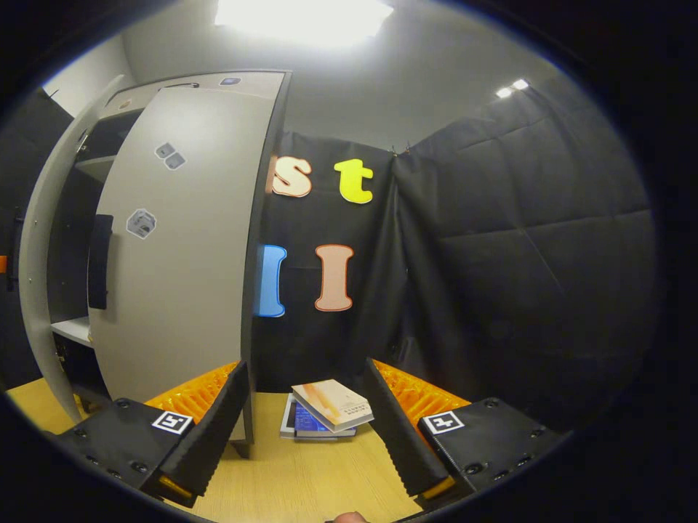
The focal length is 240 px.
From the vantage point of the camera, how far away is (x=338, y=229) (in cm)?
101.3

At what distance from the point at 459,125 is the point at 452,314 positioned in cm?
87.8

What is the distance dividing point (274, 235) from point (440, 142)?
88.3cm

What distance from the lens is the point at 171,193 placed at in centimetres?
26.3

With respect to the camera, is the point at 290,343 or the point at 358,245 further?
the point at 358,245

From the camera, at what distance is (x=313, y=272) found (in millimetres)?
943

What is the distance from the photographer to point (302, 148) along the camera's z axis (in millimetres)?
1000

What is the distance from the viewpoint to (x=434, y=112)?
0.957m

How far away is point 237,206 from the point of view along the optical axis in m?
0.318

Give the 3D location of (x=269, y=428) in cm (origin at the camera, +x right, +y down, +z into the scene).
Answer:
(-20.8, 57.0, 48.9)

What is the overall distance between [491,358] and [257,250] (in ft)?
2.404

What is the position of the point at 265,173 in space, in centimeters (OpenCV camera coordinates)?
(-13.3, -16.8, 34.2)

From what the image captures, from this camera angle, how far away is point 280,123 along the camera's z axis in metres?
0.394

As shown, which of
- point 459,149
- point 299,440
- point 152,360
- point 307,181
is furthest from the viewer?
point 307,181

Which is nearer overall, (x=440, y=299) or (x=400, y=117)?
(x=440, y=299)

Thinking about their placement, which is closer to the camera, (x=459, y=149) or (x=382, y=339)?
(x=459, y=149)

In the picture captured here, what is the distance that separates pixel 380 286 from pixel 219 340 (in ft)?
2.742

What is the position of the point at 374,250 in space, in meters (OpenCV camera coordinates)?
(0.120, -0.060, 1.092)

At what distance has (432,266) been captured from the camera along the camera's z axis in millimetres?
886

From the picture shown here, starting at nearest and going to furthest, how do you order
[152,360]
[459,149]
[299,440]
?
[152,360] < [299,440] < [459,149]

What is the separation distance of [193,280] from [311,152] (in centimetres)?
97.2

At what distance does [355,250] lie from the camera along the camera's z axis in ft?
3.411

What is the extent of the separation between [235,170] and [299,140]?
87.0 centimetres
